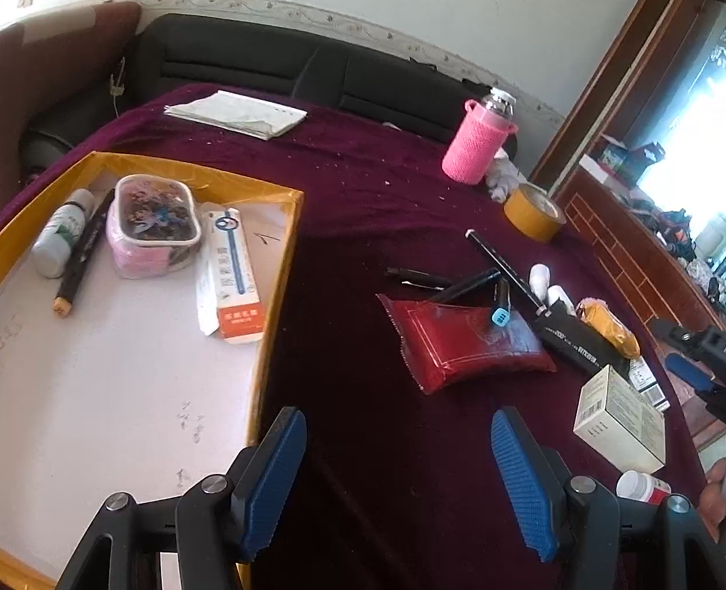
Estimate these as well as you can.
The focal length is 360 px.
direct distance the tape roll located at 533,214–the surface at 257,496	57cm
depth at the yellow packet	31cm
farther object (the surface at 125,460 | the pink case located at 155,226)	The pink case located at 155,226
